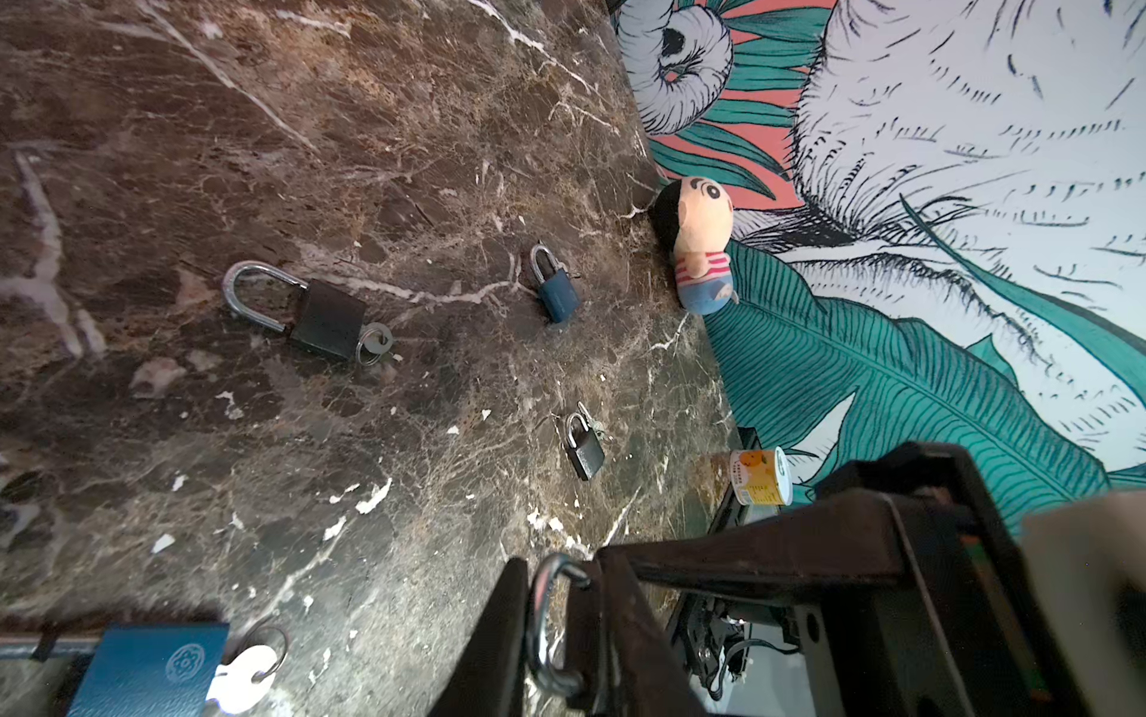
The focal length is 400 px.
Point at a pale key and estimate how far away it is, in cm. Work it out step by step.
Pixel: (245, 674)
Edges: (217, 667), (269, 689)
Apparent size = √((269 − 217)² + (689 − 667)²) = 56 px
Real size ≈ 2.2 cm
Distance from the camera = focal length × real size ÷ apparent size = 400 × 2.2 ÷ 56 = 15.7 cm
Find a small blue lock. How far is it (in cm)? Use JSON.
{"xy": [555, 291], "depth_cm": 34.1}
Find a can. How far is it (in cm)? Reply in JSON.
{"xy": [760, 475], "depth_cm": 56.2}
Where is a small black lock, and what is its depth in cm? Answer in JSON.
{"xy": [582, 450], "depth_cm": 33.1}
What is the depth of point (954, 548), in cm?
9.6
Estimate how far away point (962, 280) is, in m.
0.52
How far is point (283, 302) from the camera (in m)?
0.20
